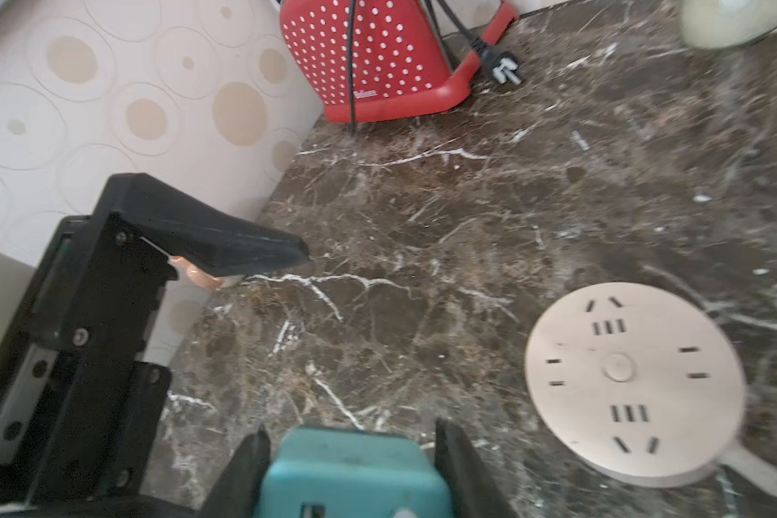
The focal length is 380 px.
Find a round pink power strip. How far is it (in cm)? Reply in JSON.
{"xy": [634, 369], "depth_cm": 20.9}
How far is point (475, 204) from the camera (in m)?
0.376
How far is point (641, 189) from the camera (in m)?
0.285
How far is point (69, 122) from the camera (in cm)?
54.1
